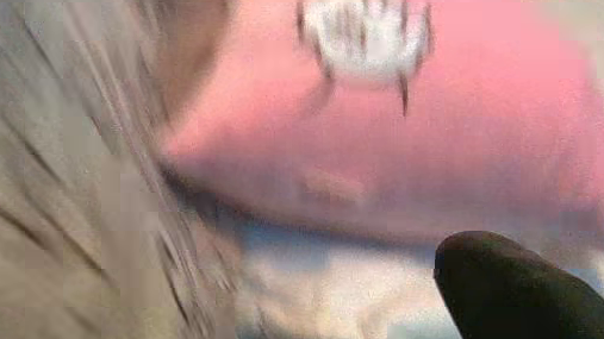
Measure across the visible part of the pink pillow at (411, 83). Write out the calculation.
True size ~ 20.9 cm
Opposite edges: (208, 78), (598, 89)
Apparent size = sqrt((598 - 208)**2 + (89 - 78)**2) = 390 px
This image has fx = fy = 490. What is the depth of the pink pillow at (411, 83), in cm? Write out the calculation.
Distance from the camera = focal length * true size / apparent size = 490 * 20.9 / 390 = 26.3 cm
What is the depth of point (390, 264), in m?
0.28
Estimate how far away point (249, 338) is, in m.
0.26
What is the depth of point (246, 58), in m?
0.25
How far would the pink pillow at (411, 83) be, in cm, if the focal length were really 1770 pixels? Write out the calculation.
Distance from the camera = focal length * true size / apparent size = 1770 * 20.9 / 390 = 94.9 cm
